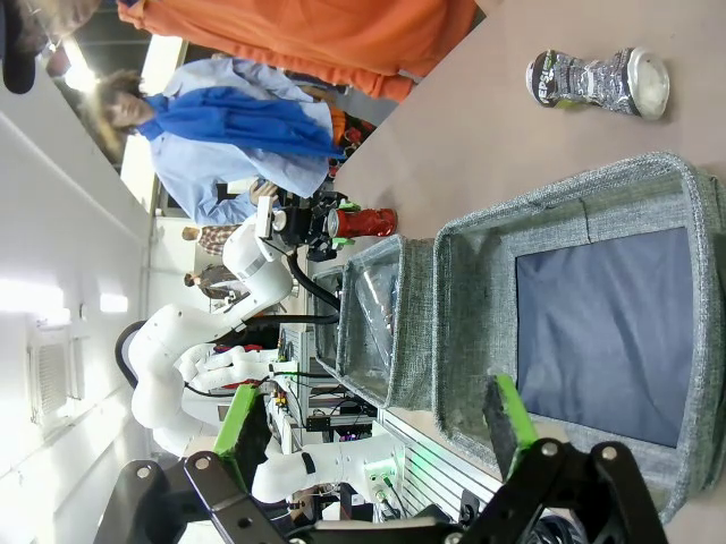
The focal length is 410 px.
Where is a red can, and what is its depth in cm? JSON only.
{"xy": [366, 221], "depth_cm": 74.5}
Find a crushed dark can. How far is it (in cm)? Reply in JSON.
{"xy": [629, 84], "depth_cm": 22.3}
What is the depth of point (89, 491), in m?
2.519
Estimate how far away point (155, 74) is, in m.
4.711
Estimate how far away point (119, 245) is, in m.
4.053
